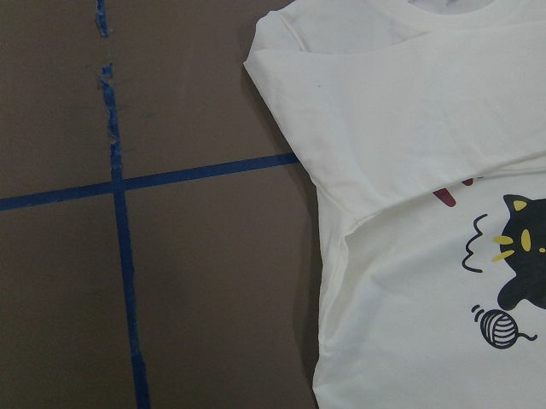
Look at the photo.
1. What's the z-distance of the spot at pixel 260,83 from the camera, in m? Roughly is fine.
0.36 m
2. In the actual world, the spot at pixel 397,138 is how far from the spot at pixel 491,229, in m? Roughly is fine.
0.11 m
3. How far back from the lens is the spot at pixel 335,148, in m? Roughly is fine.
0.35 m
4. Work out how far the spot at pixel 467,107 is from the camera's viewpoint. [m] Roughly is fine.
0.36 m
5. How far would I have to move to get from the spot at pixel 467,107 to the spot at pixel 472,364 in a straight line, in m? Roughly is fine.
0.22 m
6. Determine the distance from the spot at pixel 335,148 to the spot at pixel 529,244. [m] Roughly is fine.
0.18 m
